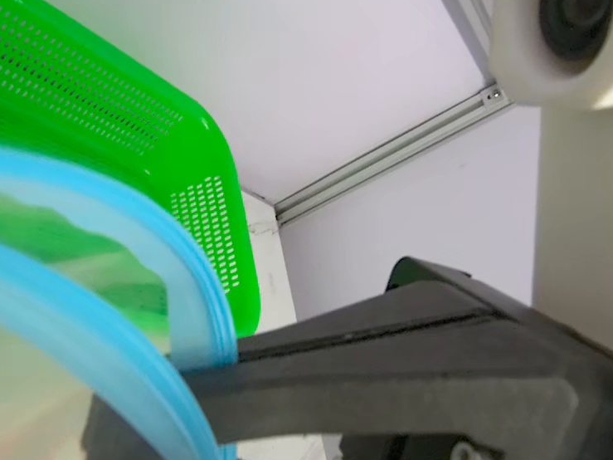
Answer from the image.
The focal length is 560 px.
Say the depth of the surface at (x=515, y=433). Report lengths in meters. 0.095 m
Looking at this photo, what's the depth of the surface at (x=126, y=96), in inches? 22.4 in
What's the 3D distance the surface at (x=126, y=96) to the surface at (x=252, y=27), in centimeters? 15.4 cm
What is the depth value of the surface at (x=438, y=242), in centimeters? 84.9 cm
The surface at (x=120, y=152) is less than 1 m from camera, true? Yep
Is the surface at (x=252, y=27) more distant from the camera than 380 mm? Yep
